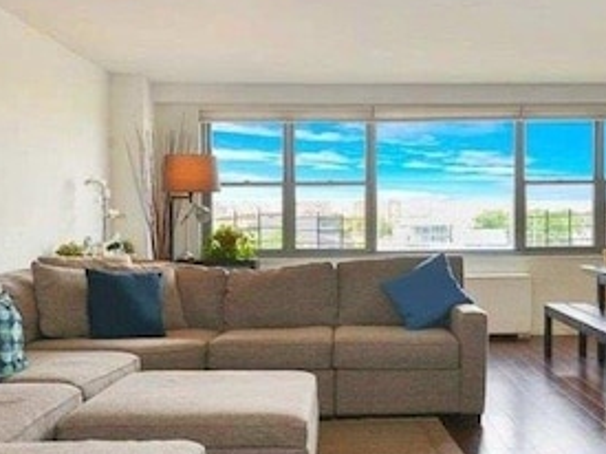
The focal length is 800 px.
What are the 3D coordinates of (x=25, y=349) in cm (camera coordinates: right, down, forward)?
(-139, 62, 418)

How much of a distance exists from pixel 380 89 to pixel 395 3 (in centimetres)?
282

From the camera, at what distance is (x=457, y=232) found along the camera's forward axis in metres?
7.50

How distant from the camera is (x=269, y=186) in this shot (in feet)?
24.8

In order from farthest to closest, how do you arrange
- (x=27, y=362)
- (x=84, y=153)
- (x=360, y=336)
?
(x=84, y=153) > (x=360, y=336) > (x=27, y=362)

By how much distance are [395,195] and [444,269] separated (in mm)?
2665

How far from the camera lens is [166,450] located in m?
2.31

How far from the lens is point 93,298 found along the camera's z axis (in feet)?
15.3

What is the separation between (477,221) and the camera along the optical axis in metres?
7.47

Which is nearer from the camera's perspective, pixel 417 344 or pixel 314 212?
pixel 417 344

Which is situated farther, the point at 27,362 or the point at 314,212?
the point at 314,212

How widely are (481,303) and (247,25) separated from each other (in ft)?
11.2

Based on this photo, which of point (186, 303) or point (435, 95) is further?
point (435, 95)

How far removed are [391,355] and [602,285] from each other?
2619 mm

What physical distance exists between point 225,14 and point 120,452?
3264 millimetres

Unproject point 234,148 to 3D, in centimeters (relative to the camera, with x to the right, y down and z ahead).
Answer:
(-63, -74, 758)

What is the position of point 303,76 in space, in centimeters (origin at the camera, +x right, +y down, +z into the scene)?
(1, -133, 704)

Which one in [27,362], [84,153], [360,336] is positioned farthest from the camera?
[84,153]

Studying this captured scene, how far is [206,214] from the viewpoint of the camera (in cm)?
741

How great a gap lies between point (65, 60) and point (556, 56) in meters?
3.72

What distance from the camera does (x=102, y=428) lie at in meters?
2.95

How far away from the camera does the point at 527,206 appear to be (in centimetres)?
742

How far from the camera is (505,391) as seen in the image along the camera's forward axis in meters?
5.12
